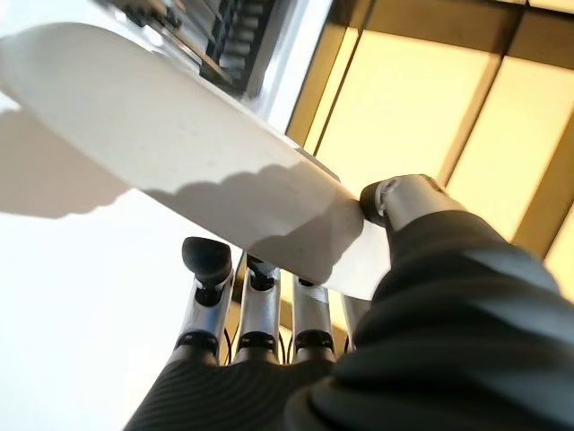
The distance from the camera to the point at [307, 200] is 8.6 cm.
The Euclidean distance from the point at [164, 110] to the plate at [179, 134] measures 0.8 cm.
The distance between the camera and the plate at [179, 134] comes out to 7.7 cm.
